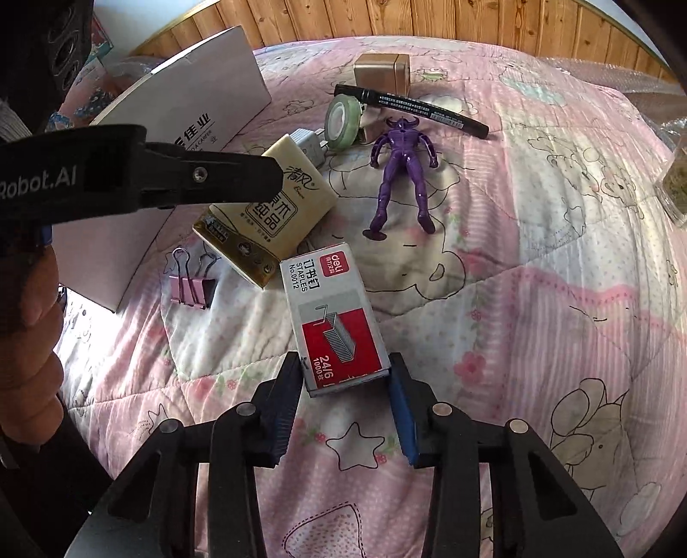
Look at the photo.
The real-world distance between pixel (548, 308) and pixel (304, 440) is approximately 14.9 cm.
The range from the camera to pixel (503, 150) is 16.7 cm.
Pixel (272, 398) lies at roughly 8.4 cm from the camera.
